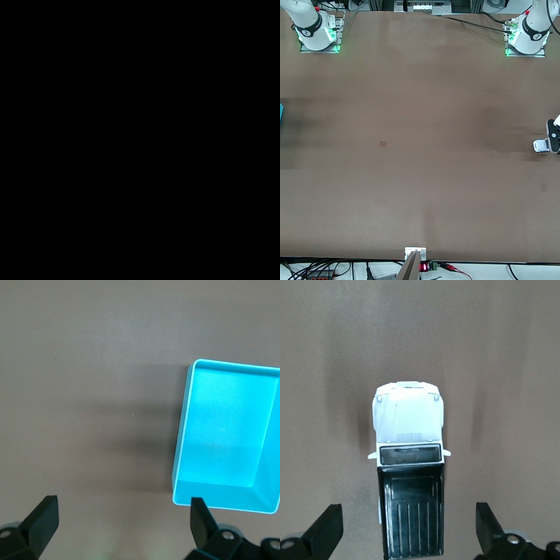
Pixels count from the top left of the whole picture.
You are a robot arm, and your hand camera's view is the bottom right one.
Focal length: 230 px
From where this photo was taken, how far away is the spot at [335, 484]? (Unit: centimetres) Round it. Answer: 19 centimeters
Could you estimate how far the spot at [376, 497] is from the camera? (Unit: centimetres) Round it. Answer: 20 centimeters
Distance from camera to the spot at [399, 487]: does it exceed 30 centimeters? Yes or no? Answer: No
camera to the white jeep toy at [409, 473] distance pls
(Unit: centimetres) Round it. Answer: 15 centimeters
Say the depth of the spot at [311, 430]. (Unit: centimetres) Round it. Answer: 18 centimeters
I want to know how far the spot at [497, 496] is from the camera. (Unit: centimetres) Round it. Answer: 21 centimeters
